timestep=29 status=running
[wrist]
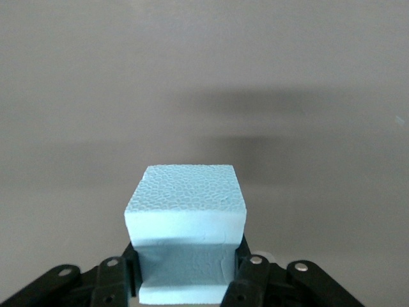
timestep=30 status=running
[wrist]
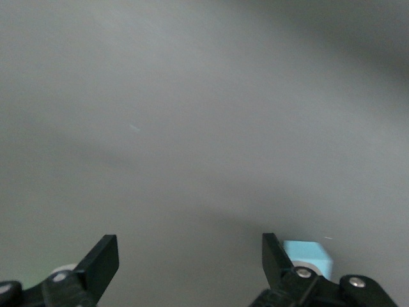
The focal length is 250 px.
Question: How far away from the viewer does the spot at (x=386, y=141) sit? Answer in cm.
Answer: 42.7

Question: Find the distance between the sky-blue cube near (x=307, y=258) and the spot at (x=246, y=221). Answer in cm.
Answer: 12.1

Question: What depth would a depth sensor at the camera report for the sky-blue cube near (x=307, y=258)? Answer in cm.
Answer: 42.7

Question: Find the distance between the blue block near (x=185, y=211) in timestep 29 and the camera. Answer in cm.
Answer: 11.3

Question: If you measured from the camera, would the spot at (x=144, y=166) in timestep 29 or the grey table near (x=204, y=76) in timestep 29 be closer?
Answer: grey table near (x=204, y=76) in timestep 29

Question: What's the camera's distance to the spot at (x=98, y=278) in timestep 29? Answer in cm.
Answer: 10.5

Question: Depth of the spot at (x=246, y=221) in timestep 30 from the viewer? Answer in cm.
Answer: 47.0

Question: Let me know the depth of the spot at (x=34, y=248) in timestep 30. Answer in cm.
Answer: 50.5

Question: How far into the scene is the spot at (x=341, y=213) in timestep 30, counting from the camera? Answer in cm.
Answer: 45.7

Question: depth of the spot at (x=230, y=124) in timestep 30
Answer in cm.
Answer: 43.4

